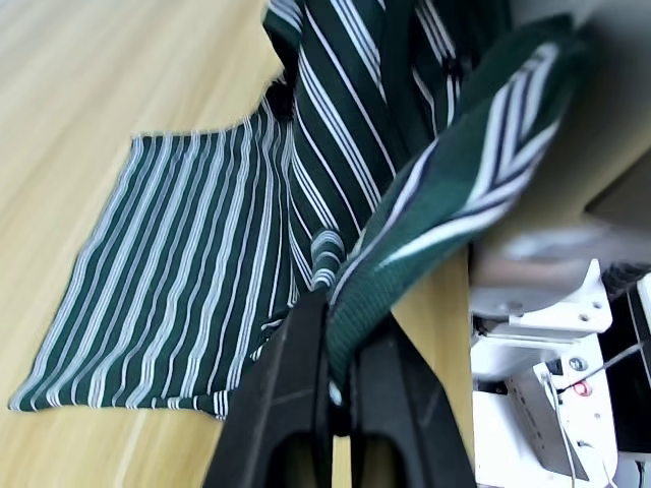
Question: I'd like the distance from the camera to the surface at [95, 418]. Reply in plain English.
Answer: From the viewpoint of this photo, the surface at [95, 418] is 9.1 inches away.

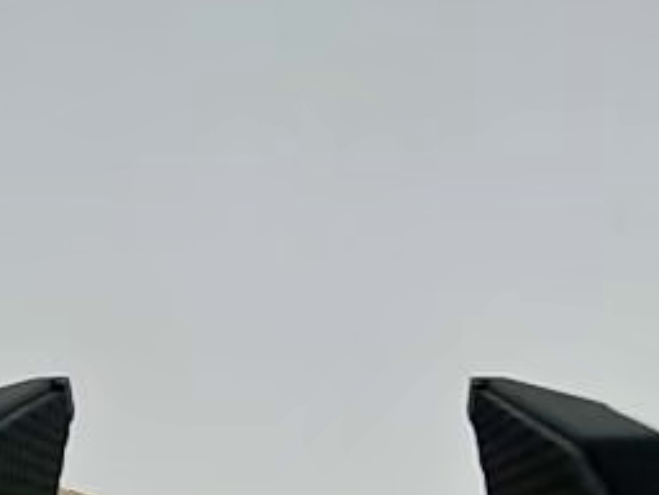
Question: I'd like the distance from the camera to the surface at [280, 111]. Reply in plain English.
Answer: From the viewpoint of this photo, the surface at [280, 111] is 31.5 inches away.

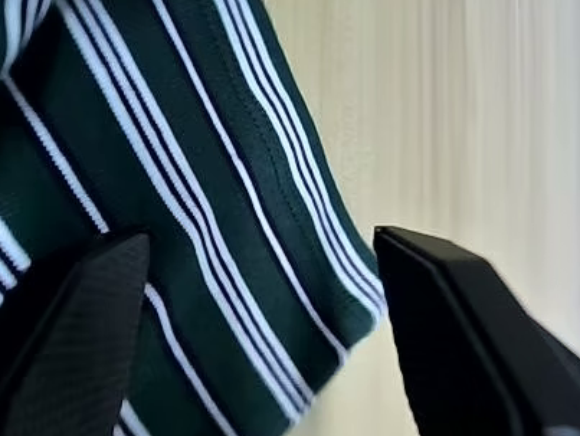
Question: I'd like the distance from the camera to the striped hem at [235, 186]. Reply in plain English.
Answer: From the viewpoint of this photo, the striped hem at [235, 186] is 4.4 inches away.

